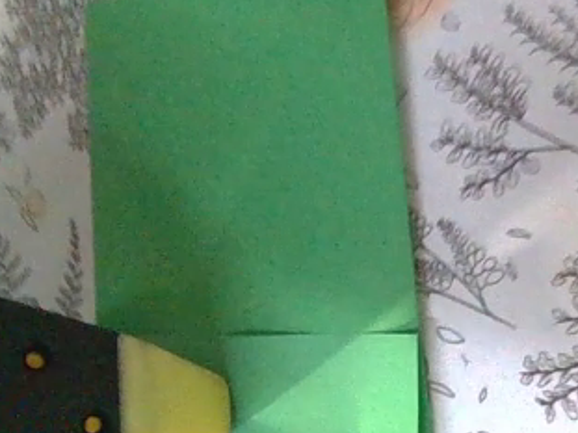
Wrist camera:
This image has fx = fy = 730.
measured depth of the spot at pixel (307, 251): 177 millimetres.
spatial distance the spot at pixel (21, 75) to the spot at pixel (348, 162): 118 millimetres.
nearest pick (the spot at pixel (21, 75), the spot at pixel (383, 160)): The spot at pixel (383, 160).
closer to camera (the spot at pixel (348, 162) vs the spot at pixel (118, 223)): The spot at pixel (348, 162).
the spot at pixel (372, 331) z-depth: 166 millimetres.
